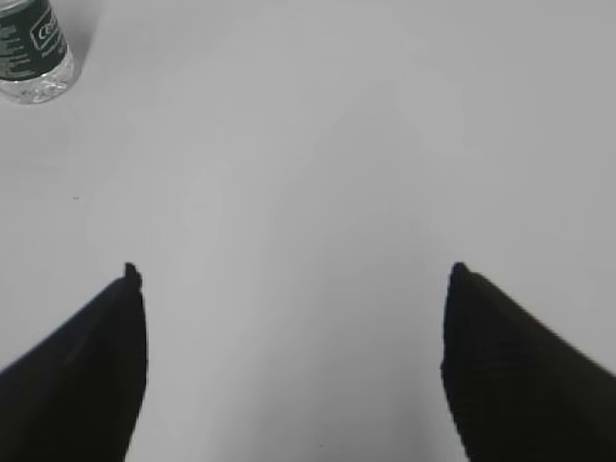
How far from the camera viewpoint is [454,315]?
0.116 meters

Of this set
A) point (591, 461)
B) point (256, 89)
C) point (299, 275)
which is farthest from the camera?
point (256, 89)

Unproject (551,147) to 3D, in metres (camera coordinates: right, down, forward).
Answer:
(0.170, -0.058, 0.430)

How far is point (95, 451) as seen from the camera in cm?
9.5

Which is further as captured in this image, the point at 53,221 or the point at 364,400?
the point at 53,221

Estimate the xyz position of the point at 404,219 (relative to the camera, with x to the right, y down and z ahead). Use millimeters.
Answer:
(62, -8, 396)

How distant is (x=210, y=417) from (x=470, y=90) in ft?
0.972

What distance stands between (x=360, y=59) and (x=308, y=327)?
0.227 metres

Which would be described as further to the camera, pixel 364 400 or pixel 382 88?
pixel 382 88

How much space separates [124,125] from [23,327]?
0.511 feet

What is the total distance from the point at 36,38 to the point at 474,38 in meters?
0.327

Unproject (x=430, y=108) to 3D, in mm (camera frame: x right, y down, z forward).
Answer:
(90, -91, 447)

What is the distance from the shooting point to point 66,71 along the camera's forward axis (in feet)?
1.443

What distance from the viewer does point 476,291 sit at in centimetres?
11.1

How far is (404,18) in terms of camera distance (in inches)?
19.70

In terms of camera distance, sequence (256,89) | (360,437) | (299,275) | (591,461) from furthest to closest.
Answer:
(256,89), (299,275), (360,437), (591,461)

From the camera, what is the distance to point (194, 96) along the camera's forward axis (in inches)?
17.67

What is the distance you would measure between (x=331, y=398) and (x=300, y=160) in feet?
0.533

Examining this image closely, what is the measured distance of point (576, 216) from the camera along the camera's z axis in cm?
40.0

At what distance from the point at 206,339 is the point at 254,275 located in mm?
47

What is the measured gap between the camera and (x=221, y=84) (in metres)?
0.456

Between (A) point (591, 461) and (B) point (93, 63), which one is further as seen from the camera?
(B) point (93, 63)

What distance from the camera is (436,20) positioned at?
0.499m
